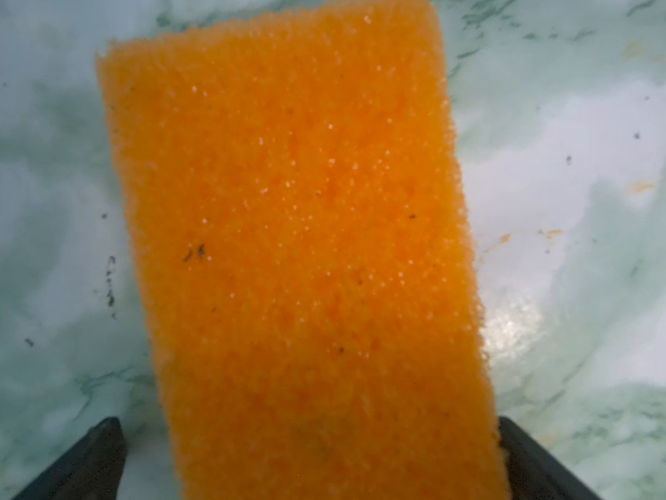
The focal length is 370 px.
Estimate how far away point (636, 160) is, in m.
0.09
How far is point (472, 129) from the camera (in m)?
0.09
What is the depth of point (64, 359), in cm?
9.7
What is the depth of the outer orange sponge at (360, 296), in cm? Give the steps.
Real size ~ 6.6 cm
Edge pixels: (151, 336), (474, 275)
Apparent size = sqrt((474 - 151)**2 + (336 - 275)**2) = 329 px
Depth = focal length * real size / apparent size = 370 * 6.6 / 329 = 7.4 cm
